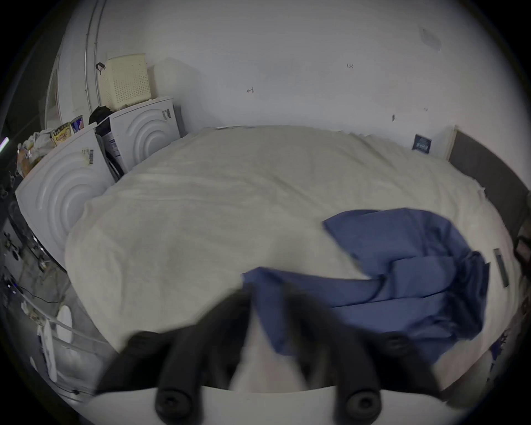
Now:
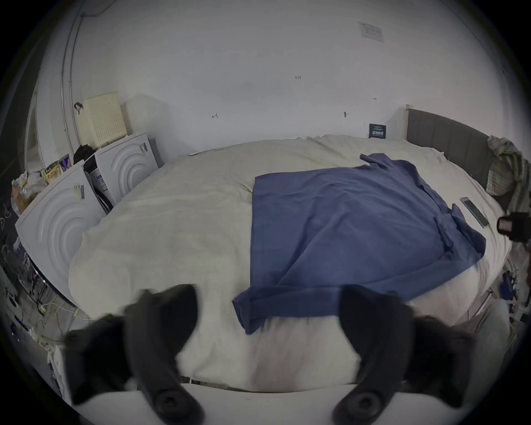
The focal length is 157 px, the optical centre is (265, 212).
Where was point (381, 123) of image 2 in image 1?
[427, 137]
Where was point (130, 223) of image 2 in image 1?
[134, 202]
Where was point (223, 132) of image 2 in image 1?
[257, 109]
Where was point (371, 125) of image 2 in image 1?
[417, 136]
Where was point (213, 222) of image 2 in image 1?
[234, 228]
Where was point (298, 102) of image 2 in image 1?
[346, 92]
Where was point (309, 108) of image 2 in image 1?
[356, 101]
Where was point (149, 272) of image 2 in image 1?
[143, 281]
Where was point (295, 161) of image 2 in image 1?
[341, 160]
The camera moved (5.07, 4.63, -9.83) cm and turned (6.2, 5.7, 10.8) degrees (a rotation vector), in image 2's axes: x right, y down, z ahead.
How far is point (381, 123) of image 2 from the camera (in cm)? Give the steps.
Same point in image 1: (427, 137)
Lens distortion: too large to triangulate
Estimated depth: about 92.1 cm
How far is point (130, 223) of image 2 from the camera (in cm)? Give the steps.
Same point in image 1: (134, 202)
Lens distortion: too large to triangulate
Estimated depth: about 42.0 cm
